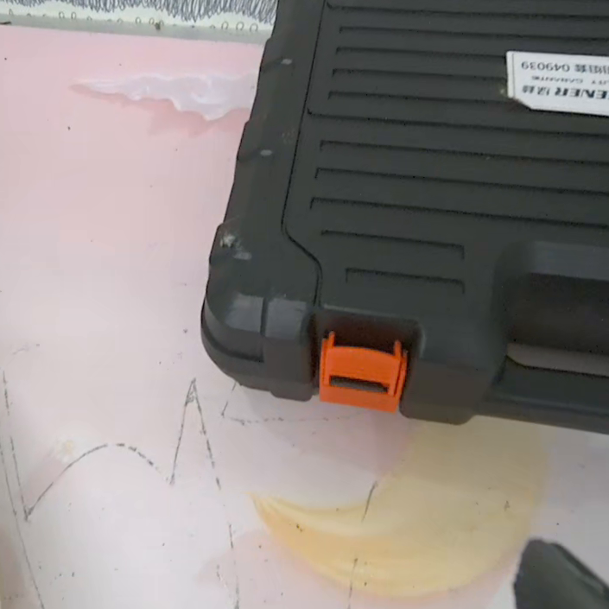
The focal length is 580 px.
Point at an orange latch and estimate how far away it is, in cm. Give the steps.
Pixel: (365, 376)
Edge pixels: (319, 366), (404, 378)
Size in pixels = sqrt((404 - 319)^2 + (378 - 366)^2) = 86 px
True size ≈ 3.5 cm
Distance from the camera = focal length * true size / size in pixels = 580 * 3.5 / 86 = 23.6 cm
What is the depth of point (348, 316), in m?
0.237
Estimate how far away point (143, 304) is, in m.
0.342
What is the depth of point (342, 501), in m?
0.272
